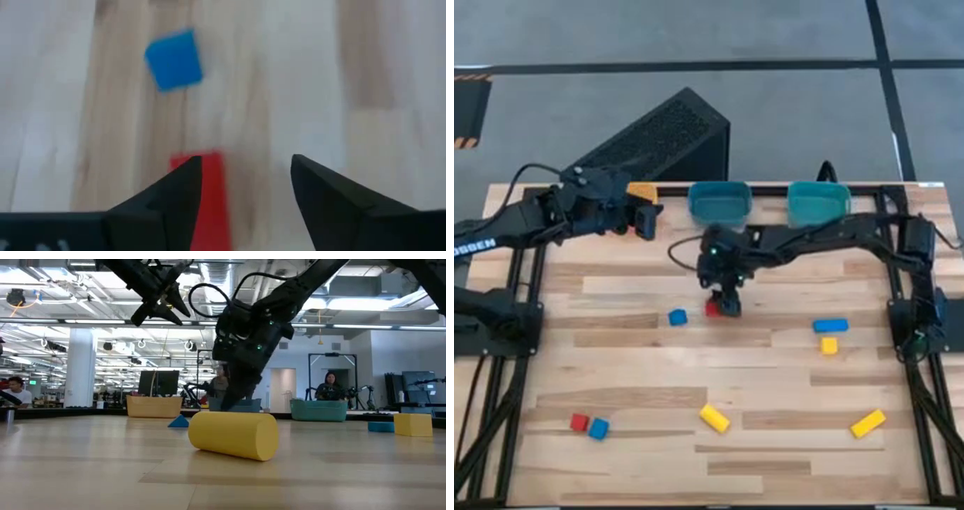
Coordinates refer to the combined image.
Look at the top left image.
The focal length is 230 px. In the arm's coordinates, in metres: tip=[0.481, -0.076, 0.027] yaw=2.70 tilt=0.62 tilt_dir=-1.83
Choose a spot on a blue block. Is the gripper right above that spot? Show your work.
Blue block: at (174, 59)
Where the gripper would land: (250, 169)
Error right in the image ≈ -0.046 m
Error up in the image ≈ 0.067 m
Image right, in the arm's axes = (cos(yaw), sin(yaw)) = (cos(2.70), sin(2.70)) = (-0.904, 0.427)
Image up, in the arm's axes = (-sin(yaw), cos(yaw)) = (-0.427, -0.904)
Move = error right * image right + error up * image up = -0.046 * (-0.904, 0.427) + 0.067 * (-0.427, -0.904) = (0.013, -0.080) m
New position = tip + move = (0.481, -0.076) + (0.013, -0.080) = (0.494, -0.156) m
Distance to move = sqrt(0.013^2 + (-0.080)^2) = 0.081 m
Lined up (within 0.02 m)? 0.081 >= 0.02, so no
